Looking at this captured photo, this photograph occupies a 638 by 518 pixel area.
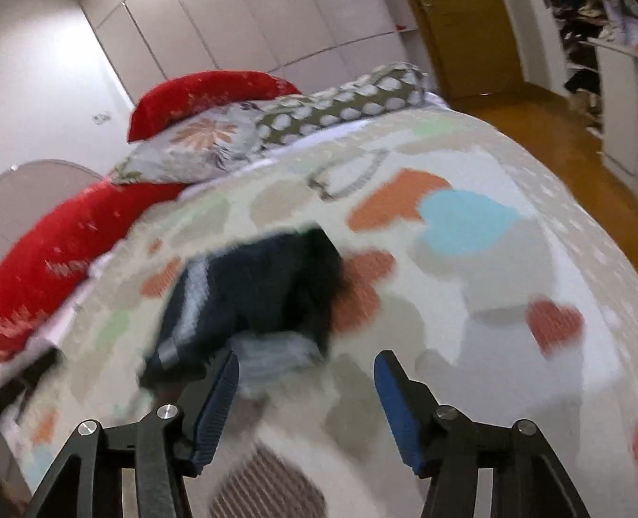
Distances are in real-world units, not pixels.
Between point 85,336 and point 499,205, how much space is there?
0.628 metres

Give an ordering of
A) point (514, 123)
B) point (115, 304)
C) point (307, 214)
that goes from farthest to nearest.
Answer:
1. point (514, 123)
2. point (115, 304)
3. point (307, 214)

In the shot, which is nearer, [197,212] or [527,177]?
[527,177]

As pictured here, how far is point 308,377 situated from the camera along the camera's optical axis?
0.185 metres

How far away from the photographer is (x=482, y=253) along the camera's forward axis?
20.3cm

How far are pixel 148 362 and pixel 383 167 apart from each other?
0.346 metres

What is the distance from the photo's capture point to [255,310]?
0.186m

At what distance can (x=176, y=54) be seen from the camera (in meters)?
1.616

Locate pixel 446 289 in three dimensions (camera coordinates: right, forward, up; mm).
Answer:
(93, 195, -21)

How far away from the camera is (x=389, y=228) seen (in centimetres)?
26.8

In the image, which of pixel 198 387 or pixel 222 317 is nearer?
pixel 198 387

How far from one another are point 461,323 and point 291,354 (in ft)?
0.377

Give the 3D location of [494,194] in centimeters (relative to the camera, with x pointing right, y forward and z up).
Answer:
(17.2, 24.1, 6.6)

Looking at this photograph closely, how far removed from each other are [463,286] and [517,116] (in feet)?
7.611

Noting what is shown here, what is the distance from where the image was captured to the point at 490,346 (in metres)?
0.151

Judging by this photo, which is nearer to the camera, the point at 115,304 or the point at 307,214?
the point at 307,214

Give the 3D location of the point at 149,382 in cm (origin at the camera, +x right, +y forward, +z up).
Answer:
(-14.4, 19.9, -10.3)

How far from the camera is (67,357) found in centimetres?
34.8

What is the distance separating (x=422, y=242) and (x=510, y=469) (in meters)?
0.205

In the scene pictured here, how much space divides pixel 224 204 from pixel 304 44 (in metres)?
1.776

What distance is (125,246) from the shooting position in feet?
1.925

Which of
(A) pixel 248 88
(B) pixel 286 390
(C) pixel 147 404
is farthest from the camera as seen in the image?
(A) pixel 248 88

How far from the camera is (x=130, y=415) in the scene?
0.686 ft
